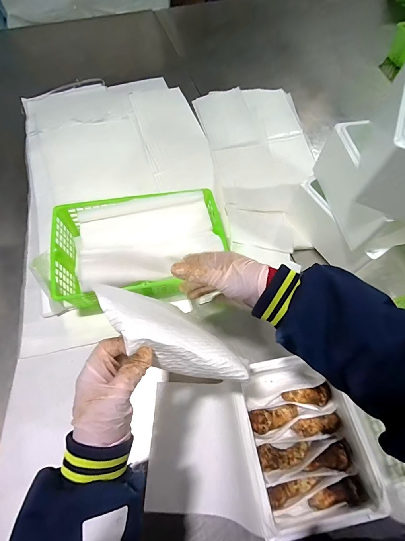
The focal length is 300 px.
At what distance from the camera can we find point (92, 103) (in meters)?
0.917

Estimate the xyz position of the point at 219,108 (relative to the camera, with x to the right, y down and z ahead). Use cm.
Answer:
(5.5, -51.4, 95.1)

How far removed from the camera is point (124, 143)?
859mm

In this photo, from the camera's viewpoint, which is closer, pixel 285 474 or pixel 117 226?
pixel 285 474

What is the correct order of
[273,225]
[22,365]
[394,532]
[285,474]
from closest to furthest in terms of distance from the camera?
[285,474], [394,532], [22,365], [273,225]

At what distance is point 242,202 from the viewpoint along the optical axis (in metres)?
0.768

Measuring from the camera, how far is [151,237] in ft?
2.110

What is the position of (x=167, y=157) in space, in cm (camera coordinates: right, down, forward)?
(-10.1, -32.3, 85.6)

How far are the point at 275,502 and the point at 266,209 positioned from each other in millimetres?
599

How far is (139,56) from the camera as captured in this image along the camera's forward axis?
4.450 ft

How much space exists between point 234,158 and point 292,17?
2.974 ft

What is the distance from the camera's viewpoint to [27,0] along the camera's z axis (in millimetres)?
1590

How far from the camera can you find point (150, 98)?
973 mm

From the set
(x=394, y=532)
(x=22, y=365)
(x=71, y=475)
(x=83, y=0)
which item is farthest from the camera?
(x=83, y=0)

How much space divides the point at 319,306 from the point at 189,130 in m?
0.773

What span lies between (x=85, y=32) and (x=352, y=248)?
1440 mm

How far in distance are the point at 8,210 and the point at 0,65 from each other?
1665mm

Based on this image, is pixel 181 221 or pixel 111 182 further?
pixel 111 182

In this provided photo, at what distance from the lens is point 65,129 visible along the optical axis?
2.817 ft

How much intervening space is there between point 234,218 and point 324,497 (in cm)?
54.2

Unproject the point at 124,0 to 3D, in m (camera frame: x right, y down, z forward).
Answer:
(-0.432, -1.494, 1.660)

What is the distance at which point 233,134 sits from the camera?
35.05 inches

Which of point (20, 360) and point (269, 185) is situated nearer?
point (20, 360)
